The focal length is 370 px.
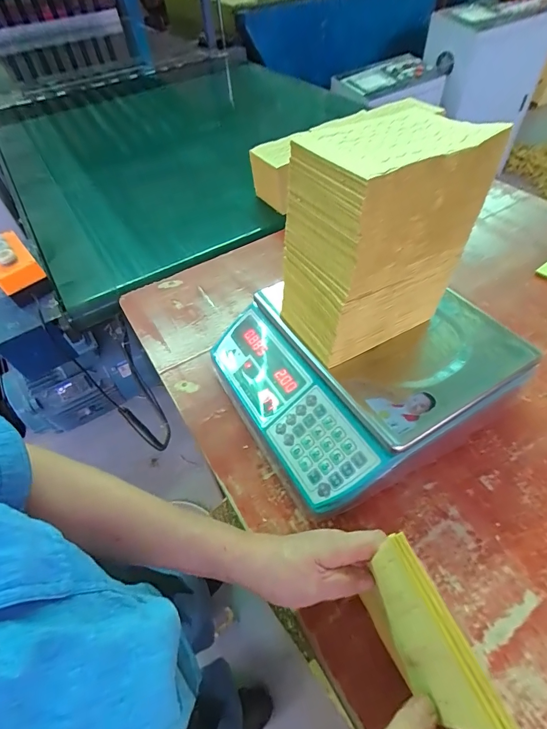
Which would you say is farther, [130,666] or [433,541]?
[433,541]

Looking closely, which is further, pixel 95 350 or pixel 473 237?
pixel 95 350

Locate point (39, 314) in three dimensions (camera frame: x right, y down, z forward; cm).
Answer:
(-40.9, -8.7, 65.2)

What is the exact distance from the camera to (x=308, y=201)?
372mm

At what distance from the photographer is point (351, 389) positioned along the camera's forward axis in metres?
0.426

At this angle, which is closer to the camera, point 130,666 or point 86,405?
point 130,666

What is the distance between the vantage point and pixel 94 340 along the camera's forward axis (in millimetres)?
1140

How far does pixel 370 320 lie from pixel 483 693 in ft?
1.027

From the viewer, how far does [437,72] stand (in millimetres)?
1986

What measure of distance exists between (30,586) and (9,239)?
2.206 feet

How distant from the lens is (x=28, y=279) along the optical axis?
638 millimetres

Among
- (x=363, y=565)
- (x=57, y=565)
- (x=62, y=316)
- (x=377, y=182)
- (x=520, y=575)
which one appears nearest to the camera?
(x=57, y=565)

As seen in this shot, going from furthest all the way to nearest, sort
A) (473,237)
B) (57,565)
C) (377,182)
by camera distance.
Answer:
(473,237), (377,182), (57,565)

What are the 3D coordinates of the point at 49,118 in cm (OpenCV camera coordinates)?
(-80.8, -88.9, 135.0)

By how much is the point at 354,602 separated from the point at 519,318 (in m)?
0.503

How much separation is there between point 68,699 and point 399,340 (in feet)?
1.441

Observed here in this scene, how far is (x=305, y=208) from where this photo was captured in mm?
378

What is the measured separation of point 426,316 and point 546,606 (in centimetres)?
32.2

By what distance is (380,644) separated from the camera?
1.157ft

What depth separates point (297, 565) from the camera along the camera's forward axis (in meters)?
0.309

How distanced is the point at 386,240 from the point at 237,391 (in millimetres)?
276

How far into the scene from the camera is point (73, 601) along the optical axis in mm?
218

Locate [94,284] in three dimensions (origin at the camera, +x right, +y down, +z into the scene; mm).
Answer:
(-345, -154, 719)
